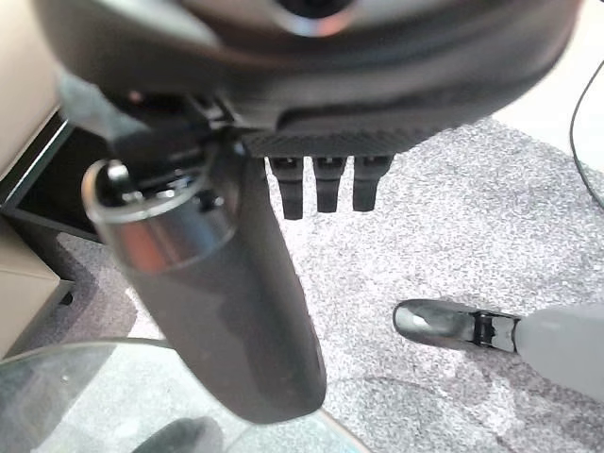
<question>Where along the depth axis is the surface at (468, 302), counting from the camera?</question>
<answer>The camera is 47.5 centimetres from the surface at (468, 302).</answer>
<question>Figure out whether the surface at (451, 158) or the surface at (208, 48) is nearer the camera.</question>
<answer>The surface at (208, 48).</answer>
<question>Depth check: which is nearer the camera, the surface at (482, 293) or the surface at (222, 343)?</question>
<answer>Closer: the surface at (222, 343)</answer>
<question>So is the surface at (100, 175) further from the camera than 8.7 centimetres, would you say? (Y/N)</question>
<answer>N.</answer>
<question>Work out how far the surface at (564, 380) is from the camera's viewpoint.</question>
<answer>Roughly 24.6 centimetres.</answer>
